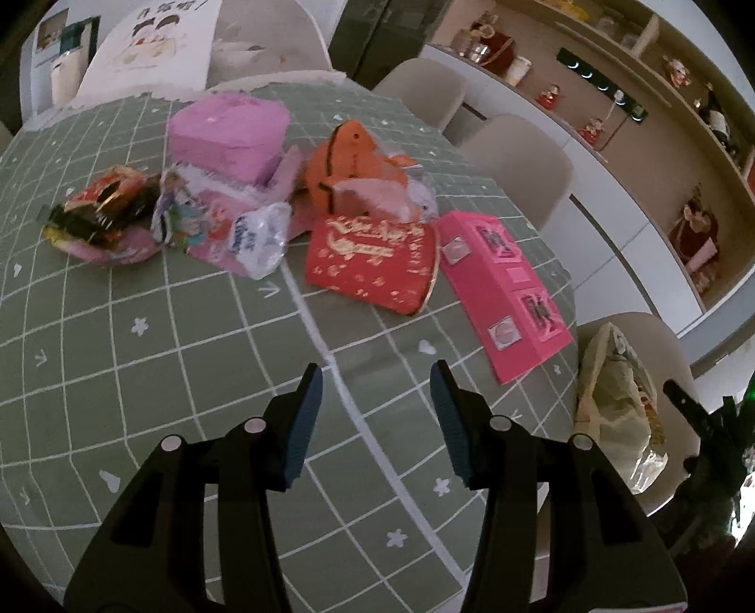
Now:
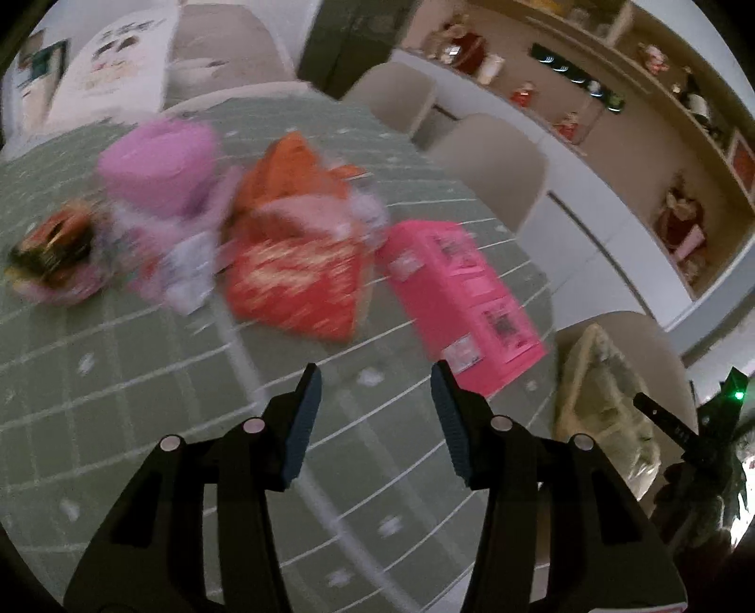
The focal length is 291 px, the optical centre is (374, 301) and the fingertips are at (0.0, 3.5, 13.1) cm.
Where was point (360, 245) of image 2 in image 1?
[426, 227]
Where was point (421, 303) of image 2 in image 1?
[468, 286]
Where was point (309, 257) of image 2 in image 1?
[383, 234]
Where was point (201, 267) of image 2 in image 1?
[275, 235]
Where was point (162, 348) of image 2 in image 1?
[229, 311]
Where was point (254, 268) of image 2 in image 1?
[331, 240]
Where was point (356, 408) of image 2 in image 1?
[413, 376]
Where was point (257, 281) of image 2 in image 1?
[336, 251]
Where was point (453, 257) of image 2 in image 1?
[496, 247]
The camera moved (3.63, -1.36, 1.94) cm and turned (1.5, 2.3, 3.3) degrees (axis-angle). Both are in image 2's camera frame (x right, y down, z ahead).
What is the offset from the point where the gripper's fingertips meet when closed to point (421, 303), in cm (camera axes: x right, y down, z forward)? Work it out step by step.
Match in image 1: (468, 286)
Lens distortion: too large to triangulate
Estimated depth ≈ 24.6 cm
Right of the camera = (x - centre x) × depth / focal length = (421 - 374) × 24.6 / 291 = 4.0 cm
Down from the camera = (y - centre y) × depth / focal length = (303 - 301) × 24.6 / 291 = 0.2 cm
From the fingertips = (right, down, depth) - fingertips = (4.0, 0.2, 24.6) - (0.0, 3.5, 13.1) = (4.0, -3.3, 11.5) cm
Would the fingertips close on that exact spot? no
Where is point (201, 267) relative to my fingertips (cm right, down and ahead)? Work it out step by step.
Match in image 1: (275, 235)
Lens distortion: too large to triangulate
Estimated depth ≈ 16.9 cm
Right of the camera ≈ -11.6 cm
Down from the camera ≈ -2.3 cm
From the fingertips = (right, down, depth) - fingertips = (-11.6, -2.3, 16.9) - (0.0, 3.5, 13.1) = (-11.6, -5.8, 3.8) cm
Would the fingertips close on that exact spot? no
